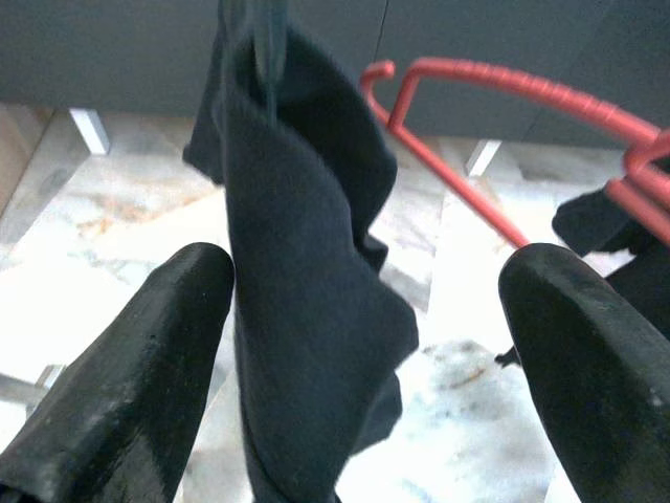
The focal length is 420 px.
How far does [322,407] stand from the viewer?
4.52 inches

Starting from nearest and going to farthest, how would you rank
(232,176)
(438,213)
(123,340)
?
1. (123,340)
2. (232,176)
3. (438,213)

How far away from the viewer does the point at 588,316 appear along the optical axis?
0.233ft

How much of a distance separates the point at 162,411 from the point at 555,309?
0.071m

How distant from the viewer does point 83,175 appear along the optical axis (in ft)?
3.145

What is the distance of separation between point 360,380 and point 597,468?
0.198 feet

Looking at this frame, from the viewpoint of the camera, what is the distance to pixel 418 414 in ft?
2.549

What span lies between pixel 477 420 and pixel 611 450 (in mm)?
800

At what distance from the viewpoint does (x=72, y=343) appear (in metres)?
0.768

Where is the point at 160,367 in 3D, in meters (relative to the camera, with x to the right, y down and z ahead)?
(-0.027, 0.017, 0.065)

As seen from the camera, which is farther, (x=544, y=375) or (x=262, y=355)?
(x=262, y=355)

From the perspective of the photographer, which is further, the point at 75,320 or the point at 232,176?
the point at 75,320

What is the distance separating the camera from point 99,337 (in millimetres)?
67

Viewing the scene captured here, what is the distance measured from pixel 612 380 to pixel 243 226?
0.072m

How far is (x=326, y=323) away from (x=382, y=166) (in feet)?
0.130

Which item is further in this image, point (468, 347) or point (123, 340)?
point (468, 347)

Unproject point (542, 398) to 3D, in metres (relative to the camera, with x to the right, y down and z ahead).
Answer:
(0.041, 0.029, 0.084)

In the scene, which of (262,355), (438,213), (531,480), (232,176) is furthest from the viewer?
(438,213)

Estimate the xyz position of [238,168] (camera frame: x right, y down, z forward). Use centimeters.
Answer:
(-1.9, -1.7, 8.4)

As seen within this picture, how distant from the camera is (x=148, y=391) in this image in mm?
61

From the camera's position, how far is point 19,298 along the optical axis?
797 mm

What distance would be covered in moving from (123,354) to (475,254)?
0.985 metres

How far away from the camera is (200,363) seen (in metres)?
0.082
